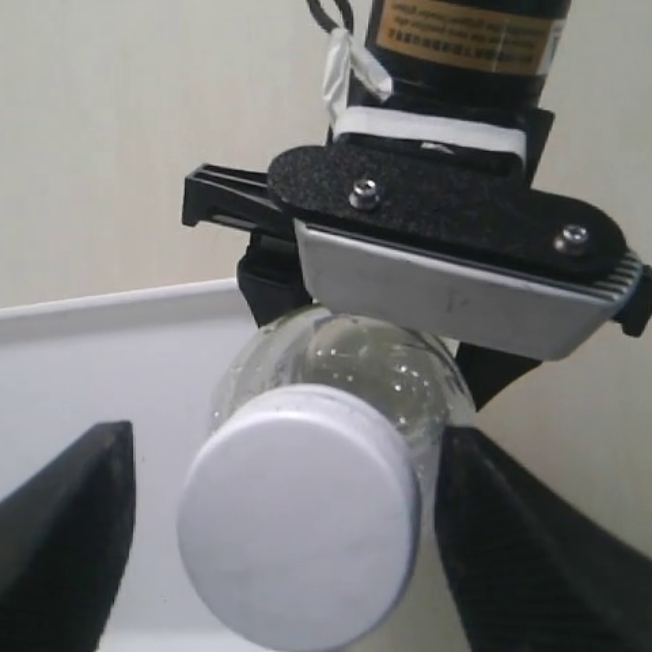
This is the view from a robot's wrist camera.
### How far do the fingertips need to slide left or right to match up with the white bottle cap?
right by 0.1 centimeters

